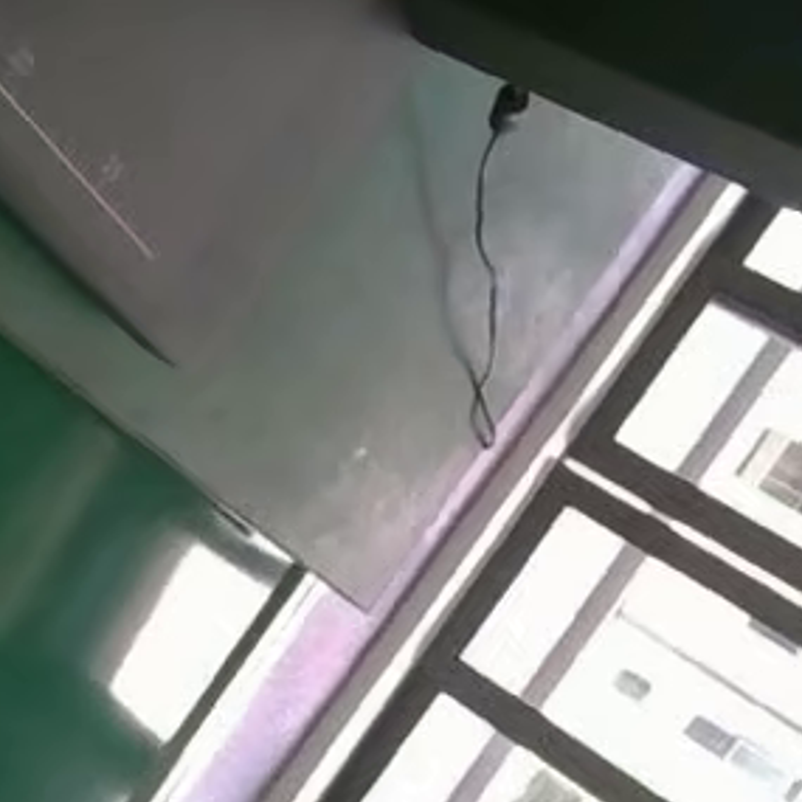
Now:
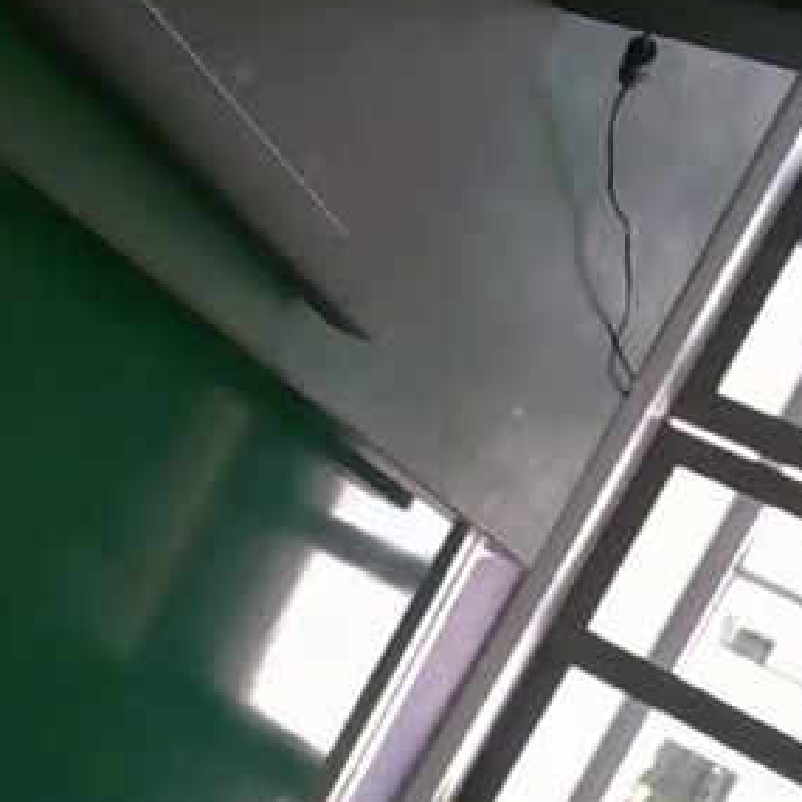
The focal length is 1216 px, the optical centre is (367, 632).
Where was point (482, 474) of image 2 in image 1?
[317, 514]
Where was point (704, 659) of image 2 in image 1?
[576, 699]
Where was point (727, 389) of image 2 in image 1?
[623, 437]
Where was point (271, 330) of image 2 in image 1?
[75, 346]
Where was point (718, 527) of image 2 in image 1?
[605, 571]
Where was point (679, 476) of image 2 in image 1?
[568, 517]
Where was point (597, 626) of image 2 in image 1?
[470, 656]
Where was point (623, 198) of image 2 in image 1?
[491, 248]
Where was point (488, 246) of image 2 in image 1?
[336, 282]
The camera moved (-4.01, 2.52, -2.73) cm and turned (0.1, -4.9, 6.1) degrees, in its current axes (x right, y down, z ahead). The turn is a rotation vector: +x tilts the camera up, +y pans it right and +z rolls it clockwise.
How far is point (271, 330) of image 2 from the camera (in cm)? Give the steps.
Match in image 1: (75, 346)
Lens distortion: small
Corrected for the turn = (75, 346) rotated by (-0.1, 4.9, -6.1) degrees = (155, 380)
Disparity in x = 155 - 271 = -116 px
Pixels from centre = 155 - 367 = -212 px
Depth = (focal length × move right - pixels from centre × move ahead) / disparity = (1216 × (-4.01) - (-212) × (-2.73)) / (-116) = (-4876.16 - 578.76) / (-116) = -5454.92 / (-116) = 47.0 cm
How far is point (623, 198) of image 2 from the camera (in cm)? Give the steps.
Match in image 1: (491, 248)
Lens distortion: small
Corrected for the turn = (491, 248) rotated by (-0.1, 4.9, -6.1) degrees = (555, 229)
Disparity in x = 555 - 623 = -68 px
Pixels from centre = 555 - 367 = 188 px
Depth = (focal length × move right - pixels from centre × move ahead) / disparity = (1216 × (-4.01) - 188 × (-2.73)) / (-68) = (-4876.16 - (-513.24)) / (-68) = -4362.92 / (-68) = 64.2 cm
